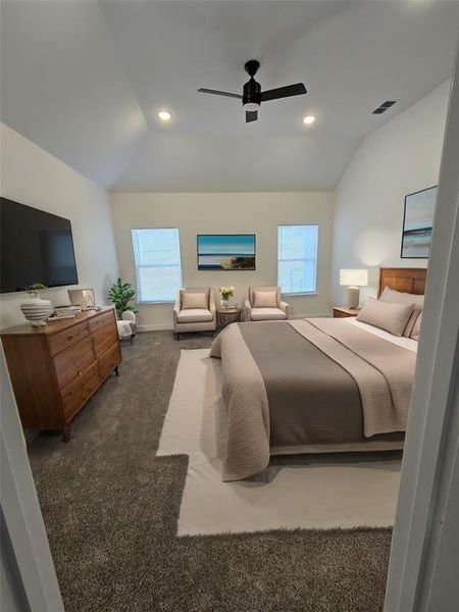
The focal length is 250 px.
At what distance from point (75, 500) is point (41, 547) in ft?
4.04

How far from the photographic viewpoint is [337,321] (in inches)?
118

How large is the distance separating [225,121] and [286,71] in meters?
1.10

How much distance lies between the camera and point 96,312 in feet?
8.57

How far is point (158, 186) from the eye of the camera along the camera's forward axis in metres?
4.61

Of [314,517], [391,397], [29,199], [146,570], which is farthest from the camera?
[29,199]

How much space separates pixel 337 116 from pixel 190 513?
4.51 metres

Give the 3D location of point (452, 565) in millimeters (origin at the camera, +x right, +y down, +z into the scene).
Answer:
(398, 464, 449)

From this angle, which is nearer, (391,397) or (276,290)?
(391,397)

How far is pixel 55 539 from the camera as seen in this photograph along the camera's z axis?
1.26 metres

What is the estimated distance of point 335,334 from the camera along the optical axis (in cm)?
251

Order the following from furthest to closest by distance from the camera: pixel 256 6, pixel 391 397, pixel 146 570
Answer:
pixel 256 6 > pixel 391 397 > pixel 146 570

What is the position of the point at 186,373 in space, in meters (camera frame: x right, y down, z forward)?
(-0.52, 0.81, 3.02)

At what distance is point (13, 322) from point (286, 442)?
238 centimetres

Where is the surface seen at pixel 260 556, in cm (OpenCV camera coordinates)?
(14, 116, 116)

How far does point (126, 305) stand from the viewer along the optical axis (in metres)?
4.79

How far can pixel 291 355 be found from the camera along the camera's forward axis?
2.04 meters

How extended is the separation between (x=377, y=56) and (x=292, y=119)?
1223 mm

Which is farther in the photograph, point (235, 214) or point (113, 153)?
point (235, 214)

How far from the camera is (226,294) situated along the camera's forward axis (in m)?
4.71

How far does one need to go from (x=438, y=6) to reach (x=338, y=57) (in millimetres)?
735

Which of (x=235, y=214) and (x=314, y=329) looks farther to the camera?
(x=235, y=214)

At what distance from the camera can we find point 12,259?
6.79 feet
